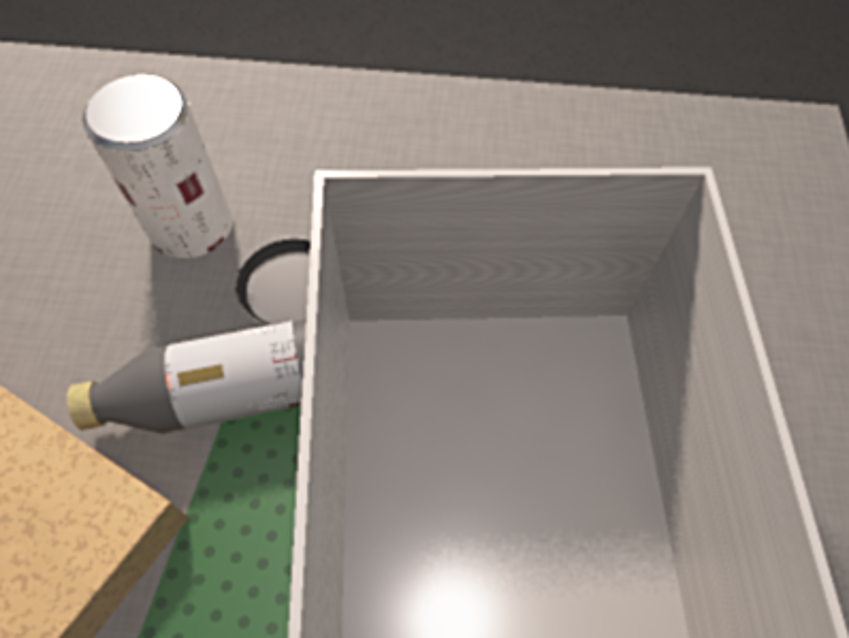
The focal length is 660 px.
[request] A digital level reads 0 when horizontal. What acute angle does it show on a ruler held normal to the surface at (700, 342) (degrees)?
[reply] Approx. 0°
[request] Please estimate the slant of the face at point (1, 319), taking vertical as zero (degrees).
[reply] Approx. 90°
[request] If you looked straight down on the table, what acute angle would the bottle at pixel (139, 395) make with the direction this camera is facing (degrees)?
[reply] Approx. 76°
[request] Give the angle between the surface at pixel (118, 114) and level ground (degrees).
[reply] Approx. 0°
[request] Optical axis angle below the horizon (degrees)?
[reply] Approx. 60°
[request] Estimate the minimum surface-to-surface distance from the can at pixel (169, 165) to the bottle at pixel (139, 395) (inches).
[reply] Approx. 3.7 inches
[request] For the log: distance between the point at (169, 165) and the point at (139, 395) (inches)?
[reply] Approx. 6.0 inches
